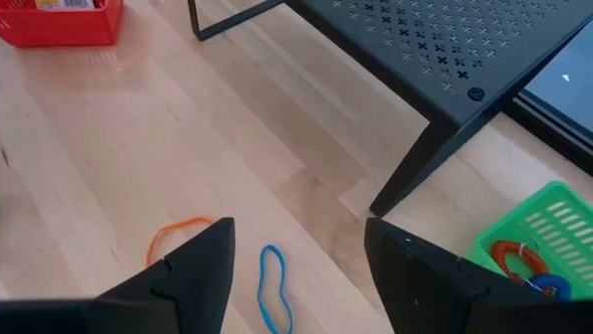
1. I'm trying to aim at the red plastic bin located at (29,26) — tell me the sideways and up/down shift.
[A] 29.3 cm to the right; 8.9 cm up
[B] 29.3 cm to the left; 8.9 cm down
[C] 29.3 cm to the left; 8.9 cm up
[D] 29.3 cm to the right; 8.9 cm down
[C] 29.3 cm to the left; 8.9 cm up
2. Determine the axial distance between the fingertips and the red plastic bin.
[A] 31.0 cm
[B] 55.2 cm
[A] 31.0 cm
